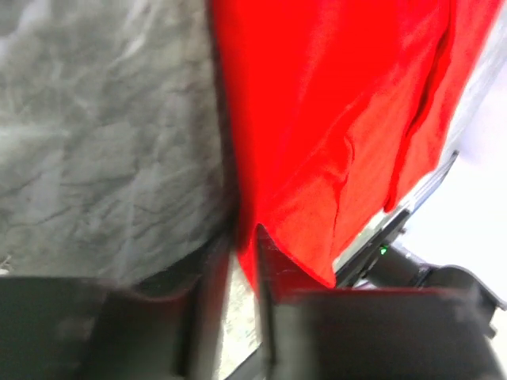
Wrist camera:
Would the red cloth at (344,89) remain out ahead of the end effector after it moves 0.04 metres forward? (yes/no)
Yes
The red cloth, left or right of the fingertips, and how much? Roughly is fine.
Right 0.05 metres
